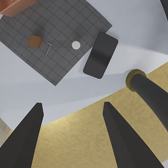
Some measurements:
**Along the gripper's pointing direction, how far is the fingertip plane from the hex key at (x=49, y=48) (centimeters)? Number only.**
28.2

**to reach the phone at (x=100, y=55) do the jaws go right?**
Yep.

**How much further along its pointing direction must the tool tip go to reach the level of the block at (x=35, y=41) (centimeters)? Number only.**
25.0

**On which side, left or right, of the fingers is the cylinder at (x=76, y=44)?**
right

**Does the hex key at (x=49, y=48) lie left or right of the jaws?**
left

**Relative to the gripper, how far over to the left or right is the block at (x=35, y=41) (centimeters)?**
left: 11.2

